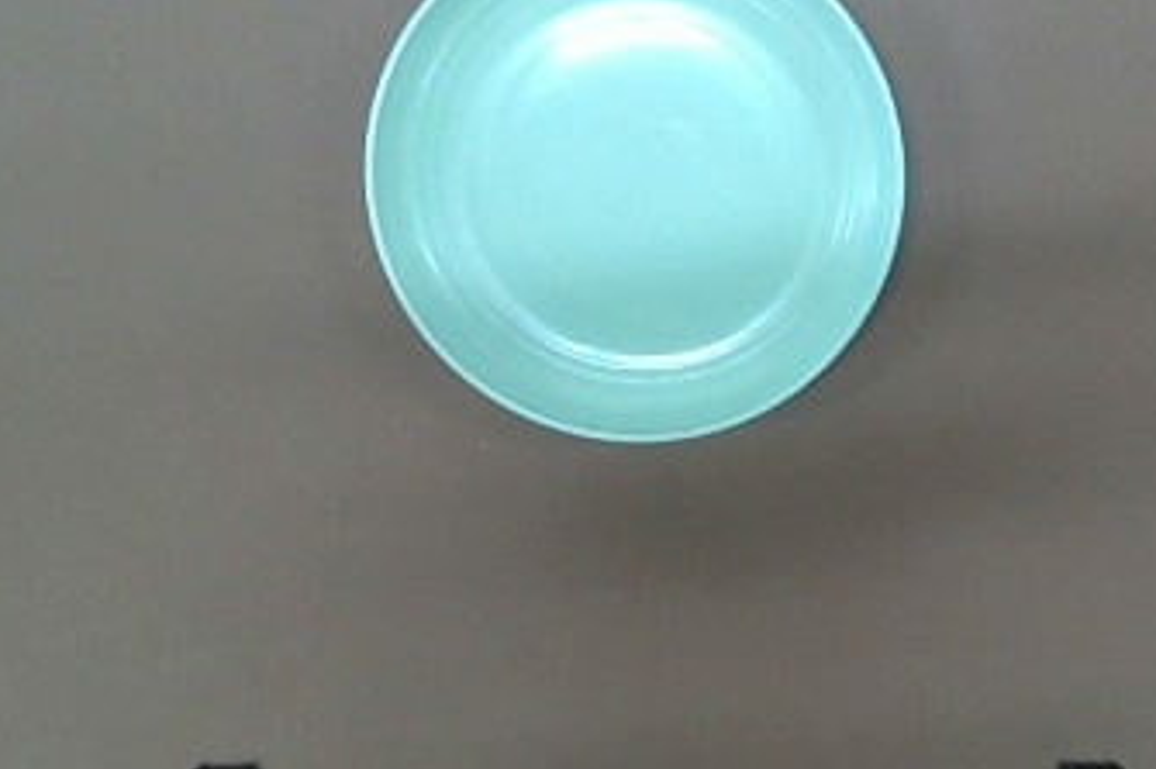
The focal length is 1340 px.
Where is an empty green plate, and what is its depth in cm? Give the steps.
Location: (640, 181)
Edge pixels: (364, 175), (905, 175)
Size in pixels = 905 − 364 = 541 px
True size ≈ 19.9 cm
Distance = focal length × true size ÷ size in pixels = 1340 × 19.9 ÷ 541 = 49.3 cm
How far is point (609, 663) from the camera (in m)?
0.553
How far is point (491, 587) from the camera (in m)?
0.548
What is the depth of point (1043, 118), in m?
0.507
